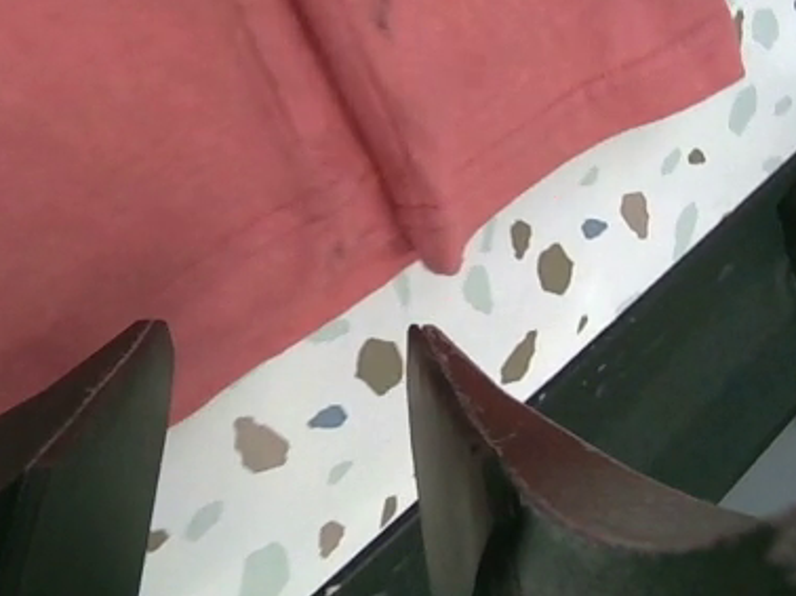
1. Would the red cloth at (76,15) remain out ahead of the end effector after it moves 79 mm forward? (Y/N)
N
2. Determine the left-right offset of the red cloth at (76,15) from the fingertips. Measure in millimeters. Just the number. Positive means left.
43
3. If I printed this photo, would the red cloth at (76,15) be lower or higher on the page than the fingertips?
higher
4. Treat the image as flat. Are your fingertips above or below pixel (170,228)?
below
